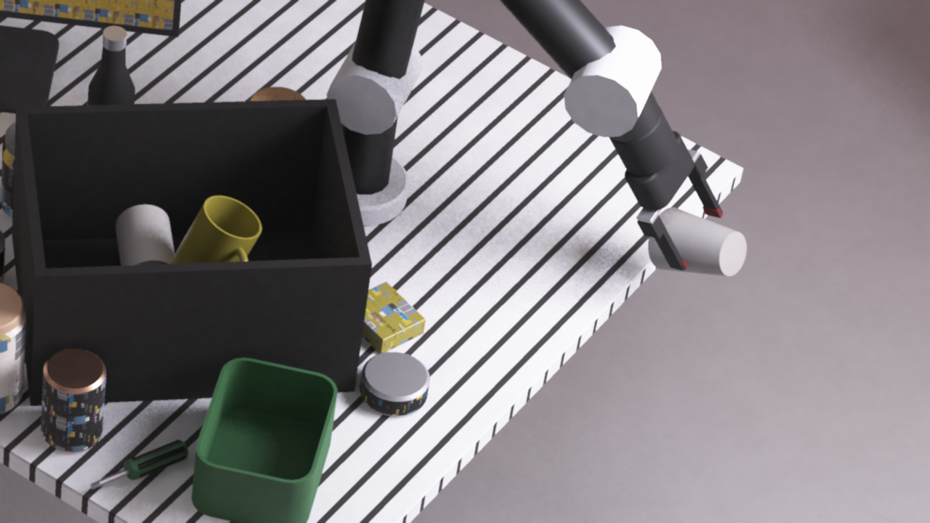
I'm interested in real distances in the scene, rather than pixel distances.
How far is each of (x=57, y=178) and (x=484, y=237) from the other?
572 mm

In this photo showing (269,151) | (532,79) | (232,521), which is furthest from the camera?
(532,79)

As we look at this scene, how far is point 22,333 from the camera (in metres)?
3.836

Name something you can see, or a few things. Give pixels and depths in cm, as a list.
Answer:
- cup (700,245): 409.3 cm
- can (394,383): 397.2 cm

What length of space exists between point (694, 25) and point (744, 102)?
8.17 inches

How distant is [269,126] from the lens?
13.310 ft

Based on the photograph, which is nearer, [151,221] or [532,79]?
[151,221]

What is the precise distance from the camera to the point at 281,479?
3765mm

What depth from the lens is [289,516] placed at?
380.4 cm

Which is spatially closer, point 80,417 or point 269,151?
point 80,417

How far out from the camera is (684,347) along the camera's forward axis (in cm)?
500.8

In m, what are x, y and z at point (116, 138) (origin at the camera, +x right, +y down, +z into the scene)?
(-0.435, -0.154, 4.027)

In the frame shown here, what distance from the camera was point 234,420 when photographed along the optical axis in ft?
12.926

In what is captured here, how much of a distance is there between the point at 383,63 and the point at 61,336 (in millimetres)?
550

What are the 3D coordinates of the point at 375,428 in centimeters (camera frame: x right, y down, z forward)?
(-10.9, 20.6, 396.2)

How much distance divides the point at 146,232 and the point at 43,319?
0.802ft

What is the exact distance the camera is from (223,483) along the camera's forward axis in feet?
12.411

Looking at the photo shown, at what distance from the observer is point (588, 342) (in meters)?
4.991
